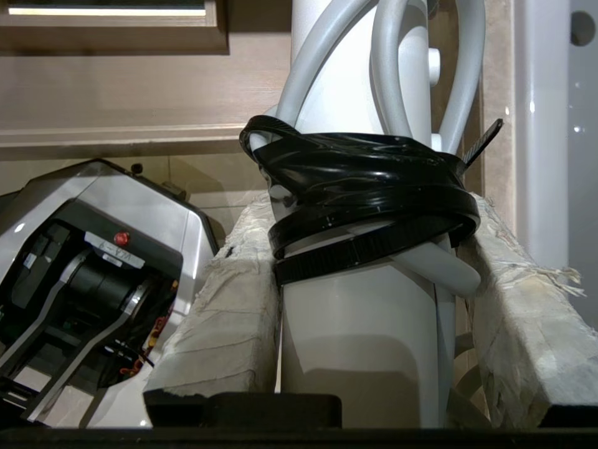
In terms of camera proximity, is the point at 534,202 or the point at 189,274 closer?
the point at 534,202

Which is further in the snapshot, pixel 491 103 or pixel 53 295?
pixel 53 295

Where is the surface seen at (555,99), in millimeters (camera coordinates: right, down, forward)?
(347, -169, 504)

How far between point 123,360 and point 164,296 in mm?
190

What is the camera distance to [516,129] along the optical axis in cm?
51.1

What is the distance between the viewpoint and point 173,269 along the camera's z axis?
0.866 m

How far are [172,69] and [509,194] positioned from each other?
68.4 cm

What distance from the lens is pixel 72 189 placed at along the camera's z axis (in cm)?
83.8

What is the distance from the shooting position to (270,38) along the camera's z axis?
0.834 m

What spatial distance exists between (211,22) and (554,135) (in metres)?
0.578

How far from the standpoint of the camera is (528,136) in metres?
0.501

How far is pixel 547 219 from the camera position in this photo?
1.647 ft

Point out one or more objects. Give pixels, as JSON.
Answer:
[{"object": "hair dryer", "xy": [360, 325]}]

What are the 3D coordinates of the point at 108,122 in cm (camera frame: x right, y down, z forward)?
(-38.1, -20.4, 83.4)

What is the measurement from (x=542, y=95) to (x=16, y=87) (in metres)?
0.928

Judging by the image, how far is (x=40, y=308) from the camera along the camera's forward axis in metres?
0.900

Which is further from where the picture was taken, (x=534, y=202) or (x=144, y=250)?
(x=144, y=250)

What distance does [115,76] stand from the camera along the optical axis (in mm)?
831
